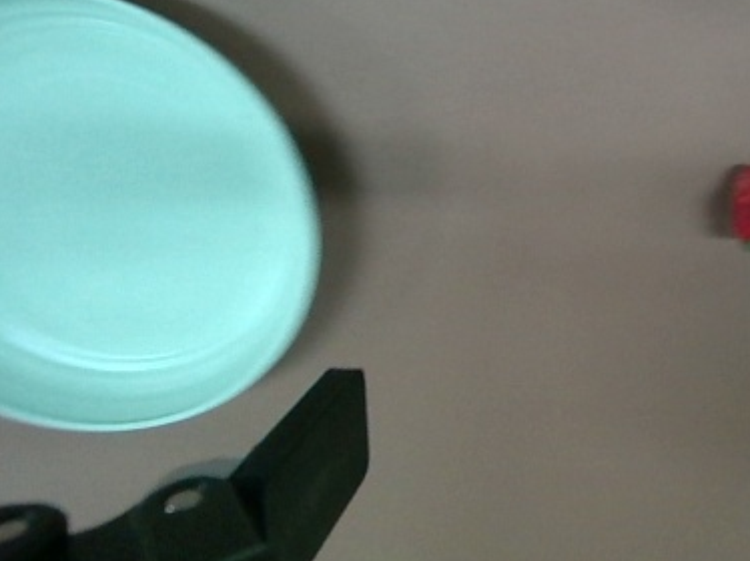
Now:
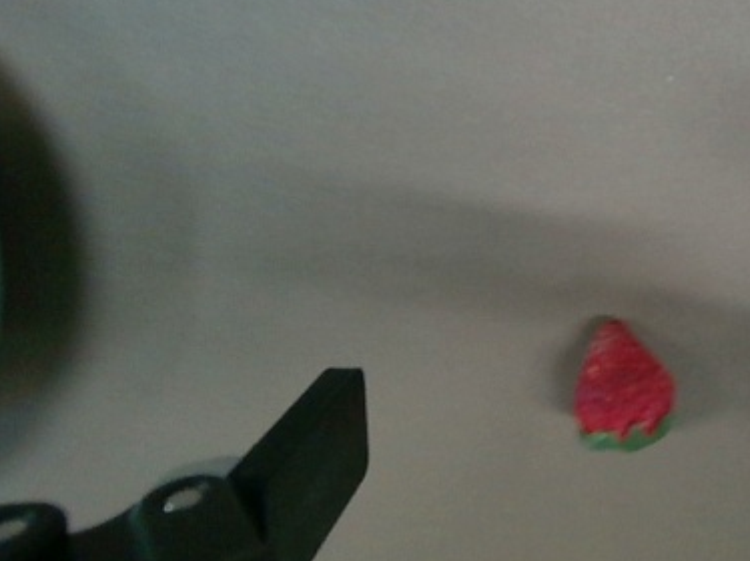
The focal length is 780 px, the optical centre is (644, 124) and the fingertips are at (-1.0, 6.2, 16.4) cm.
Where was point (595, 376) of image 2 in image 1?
[748, 202]
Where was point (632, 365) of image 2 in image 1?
out of view
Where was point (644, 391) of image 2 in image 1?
out of view
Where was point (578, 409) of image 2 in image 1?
[739, 226]
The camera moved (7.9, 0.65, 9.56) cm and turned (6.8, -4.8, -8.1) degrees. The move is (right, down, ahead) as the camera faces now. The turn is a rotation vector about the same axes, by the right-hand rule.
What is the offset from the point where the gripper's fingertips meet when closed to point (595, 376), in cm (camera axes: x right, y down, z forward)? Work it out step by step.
Same point in image 1: (748, 202)
Lens distortion: small
Without the rotation = (748, 202) rotated by (-6.8, 4.8, 8.1) degrees = (799, 318)
Shift in x = 799 - 595 = 204 px
Pixels from centre = 799 - 644 = 155 px
Depth = (focal length * move right - pixels from centre * move ahead) / shift = (780 * 7.9 - 155 * 9.56) / 204 = (6162 - 1481.8) / 204 = 4680.2 / 204 = 22.9 cm
Right of the camera = (x - centre x) * depth / focal length = (595 - 644) * 22.9 / 780 = -1.4 cm
Down from the camera = (y - centre y) * depth / focal length = (376 - 124) * 22.9 / 780 = 7.4 cm
Offset = (right, down, depth) - fingertips = (-1.4, 7.4, 22.9) - (-1.0, 6.2, 16.4) = (-0.4, 1.2, 6.5) cm
Would the fingertips close on that exact spot? no
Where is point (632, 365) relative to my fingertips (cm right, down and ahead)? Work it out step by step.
Same point in image 1: out of view, so can't triangulate
Depth by eye ≈ 23.1 cm
Right of the camera = (x - centre x) * depth / focal length = (632 - 644) * 23.1 / 780 = -0.4 cm
Down from the camera = (y - centre y) * depth / focal length = (365 - 124) * 23.1 / 780 = 7.1 cm
Offset = (right, down, depth) - fingertips = (-0.4, 7.1, 23.1) - (-1.0, 6.2, 16.4) = (0.6, 0.9, 6.7) cm
Would the fingertips close on that exact spot? no
